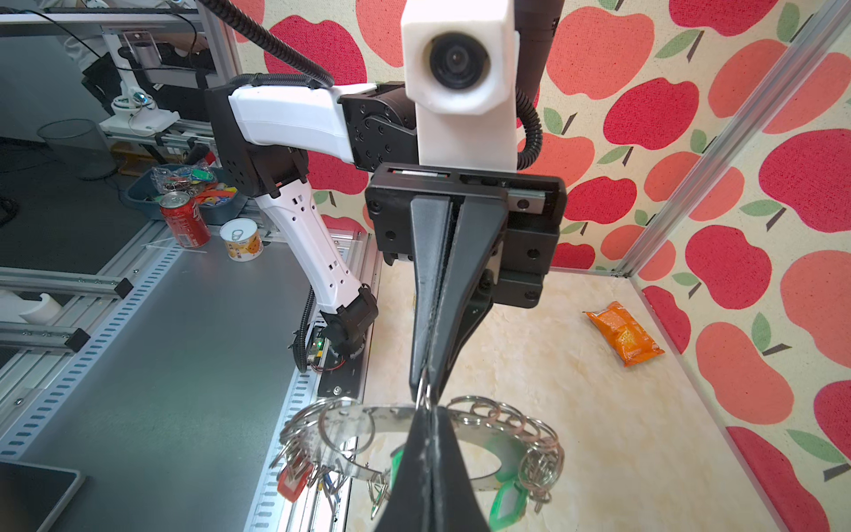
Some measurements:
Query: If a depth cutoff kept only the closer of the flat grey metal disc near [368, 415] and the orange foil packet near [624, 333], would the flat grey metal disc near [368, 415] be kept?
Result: yes
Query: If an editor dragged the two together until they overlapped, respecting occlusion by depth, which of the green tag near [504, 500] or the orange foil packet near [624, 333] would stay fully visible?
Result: the green tag
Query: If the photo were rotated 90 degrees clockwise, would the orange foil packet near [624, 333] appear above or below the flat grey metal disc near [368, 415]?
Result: below
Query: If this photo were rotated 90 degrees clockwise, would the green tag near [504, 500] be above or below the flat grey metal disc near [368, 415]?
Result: below
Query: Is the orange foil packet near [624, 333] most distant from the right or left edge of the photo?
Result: left
